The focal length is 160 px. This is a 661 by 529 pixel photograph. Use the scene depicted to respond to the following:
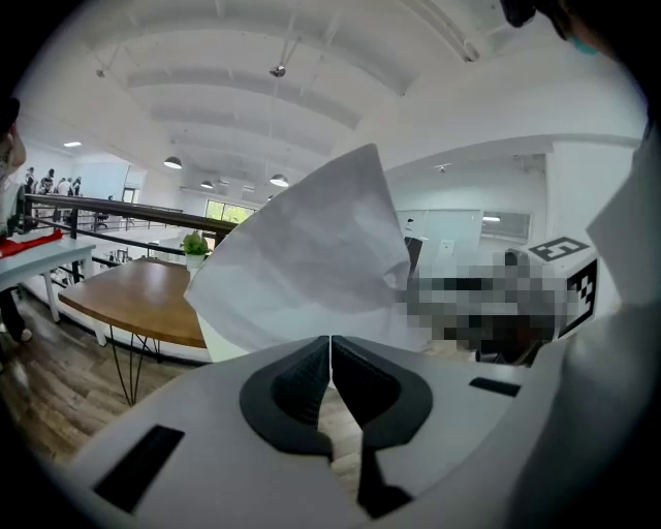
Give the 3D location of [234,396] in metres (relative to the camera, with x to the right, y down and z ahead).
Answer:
(-0.030, 0.043, 0.036)

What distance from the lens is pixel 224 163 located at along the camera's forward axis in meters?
4.190

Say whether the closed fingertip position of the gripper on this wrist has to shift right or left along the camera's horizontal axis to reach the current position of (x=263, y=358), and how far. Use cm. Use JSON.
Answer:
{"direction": "left", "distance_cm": 4.1}

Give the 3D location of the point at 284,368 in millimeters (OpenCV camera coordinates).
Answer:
(-20, 46, 59)

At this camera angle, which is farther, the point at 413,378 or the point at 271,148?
the point at 271,148

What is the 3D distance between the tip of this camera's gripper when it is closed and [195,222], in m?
1.027

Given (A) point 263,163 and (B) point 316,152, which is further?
(A) point 263,163

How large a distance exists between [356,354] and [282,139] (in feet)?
15.317

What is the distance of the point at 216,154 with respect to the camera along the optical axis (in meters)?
3.692

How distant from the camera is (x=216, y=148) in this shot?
134.34 inches

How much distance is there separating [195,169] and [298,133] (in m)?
4.361

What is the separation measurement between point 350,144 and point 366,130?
512 mm

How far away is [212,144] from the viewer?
126.60 inches

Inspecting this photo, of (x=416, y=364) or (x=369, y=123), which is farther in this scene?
(x=369, y=123)

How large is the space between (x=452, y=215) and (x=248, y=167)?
606.1 centimetres

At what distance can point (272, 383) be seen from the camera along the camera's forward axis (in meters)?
0.047

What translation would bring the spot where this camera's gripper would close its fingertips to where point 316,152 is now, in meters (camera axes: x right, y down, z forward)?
(-0.370, -3.004, 3.552)

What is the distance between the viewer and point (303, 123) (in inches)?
107.95

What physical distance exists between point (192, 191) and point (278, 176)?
13.788ft

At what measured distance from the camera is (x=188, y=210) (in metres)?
4.353

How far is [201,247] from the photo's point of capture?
2.211ft

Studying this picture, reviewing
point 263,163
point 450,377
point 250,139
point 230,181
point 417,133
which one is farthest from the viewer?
point 230,181

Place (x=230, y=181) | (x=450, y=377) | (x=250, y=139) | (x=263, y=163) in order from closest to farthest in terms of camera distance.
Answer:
(x=450, y=377)
(x=250, y=139)
(x=263, y=163)
(x=230, y=181)

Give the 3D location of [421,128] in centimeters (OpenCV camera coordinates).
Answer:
(131.6, -192.3, 163.0)

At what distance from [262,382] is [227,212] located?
715.4 cm

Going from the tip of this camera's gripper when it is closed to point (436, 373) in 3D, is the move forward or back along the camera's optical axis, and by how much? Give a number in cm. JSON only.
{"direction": "back", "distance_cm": 6.1}

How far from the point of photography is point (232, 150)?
11.769 feet
